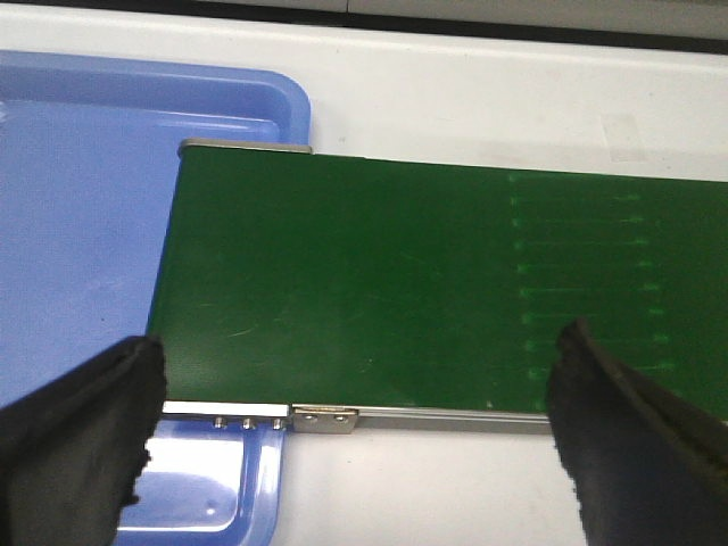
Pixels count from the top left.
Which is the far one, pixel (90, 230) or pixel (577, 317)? pixel (90, 230)
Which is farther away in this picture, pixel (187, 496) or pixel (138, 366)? pixel (187, 496)
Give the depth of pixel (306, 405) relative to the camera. around 27.7 cm
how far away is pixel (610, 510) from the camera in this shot around 8.6 cm
